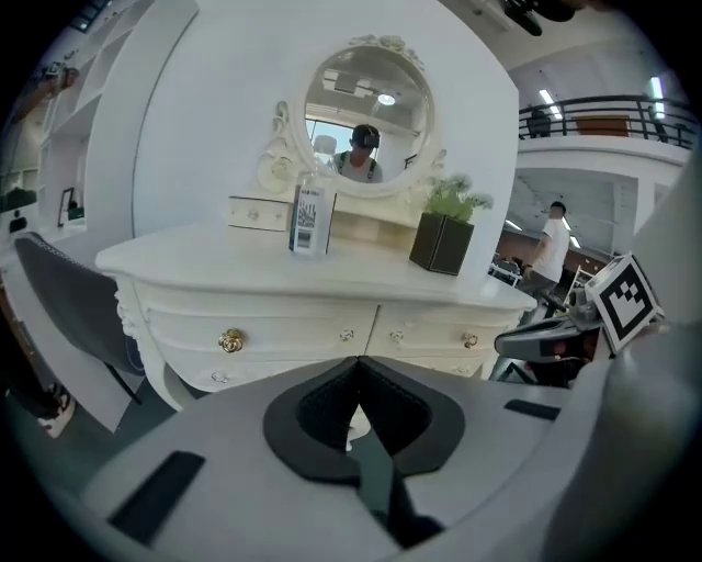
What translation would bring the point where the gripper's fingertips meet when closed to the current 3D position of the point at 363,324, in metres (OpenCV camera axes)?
(0.008, 0.014, 0.130)

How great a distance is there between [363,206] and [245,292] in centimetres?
46.1

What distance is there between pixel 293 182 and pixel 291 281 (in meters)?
0.426

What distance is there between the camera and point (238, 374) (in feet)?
0.717

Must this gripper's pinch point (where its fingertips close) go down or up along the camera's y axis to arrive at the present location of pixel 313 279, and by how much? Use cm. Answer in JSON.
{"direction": "up", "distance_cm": 5.3}

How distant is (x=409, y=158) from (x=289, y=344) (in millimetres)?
689

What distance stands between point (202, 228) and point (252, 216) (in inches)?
5.49

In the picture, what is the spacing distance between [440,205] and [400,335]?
30.0cm

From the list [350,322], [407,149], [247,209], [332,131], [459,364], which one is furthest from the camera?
[407,149]

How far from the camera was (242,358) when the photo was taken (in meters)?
0.208

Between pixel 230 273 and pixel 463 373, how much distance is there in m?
0.511

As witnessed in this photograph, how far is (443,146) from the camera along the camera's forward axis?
0.511m

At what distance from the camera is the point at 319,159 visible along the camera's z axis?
18.18 inches

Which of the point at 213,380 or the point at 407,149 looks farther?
the point at 407,149

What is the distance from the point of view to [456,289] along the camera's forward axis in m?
0.271

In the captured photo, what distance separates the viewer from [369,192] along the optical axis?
0.514 metres

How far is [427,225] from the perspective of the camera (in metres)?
0.333

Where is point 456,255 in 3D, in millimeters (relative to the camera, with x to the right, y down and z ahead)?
(221, -50, 317)

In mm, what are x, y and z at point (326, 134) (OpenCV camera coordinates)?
(-87, -478, 445)

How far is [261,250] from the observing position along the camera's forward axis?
0.819 feet

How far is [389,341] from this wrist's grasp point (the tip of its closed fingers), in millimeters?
174

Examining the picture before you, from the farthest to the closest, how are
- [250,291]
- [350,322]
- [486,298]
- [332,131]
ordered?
[332,131], [486,298], [350,322], [250,291]

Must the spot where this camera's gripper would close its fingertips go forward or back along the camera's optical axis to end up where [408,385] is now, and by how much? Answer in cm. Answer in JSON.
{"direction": "back", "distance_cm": 4.1}

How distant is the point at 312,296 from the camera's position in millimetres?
198

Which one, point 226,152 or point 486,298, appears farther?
point 226,152

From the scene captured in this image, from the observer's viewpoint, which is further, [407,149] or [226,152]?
[407,149]

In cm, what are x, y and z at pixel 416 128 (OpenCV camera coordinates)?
(24.2, -57.1, 48.2)
